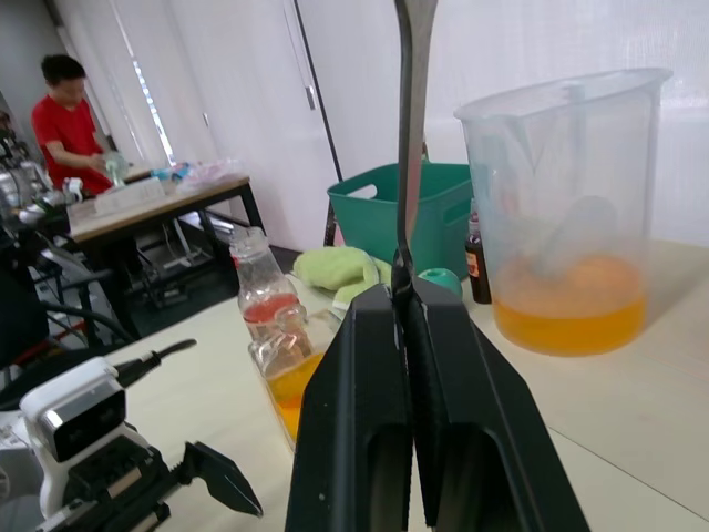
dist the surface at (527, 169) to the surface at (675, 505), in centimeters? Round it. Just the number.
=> 27
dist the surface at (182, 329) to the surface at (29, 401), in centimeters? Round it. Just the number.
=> 45
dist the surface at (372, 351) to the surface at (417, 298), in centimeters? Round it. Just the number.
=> 2
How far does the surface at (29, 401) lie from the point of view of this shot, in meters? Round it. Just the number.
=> 0.25
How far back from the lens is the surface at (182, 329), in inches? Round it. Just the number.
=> 27
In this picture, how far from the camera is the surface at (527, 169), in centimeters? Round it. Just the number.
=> 39
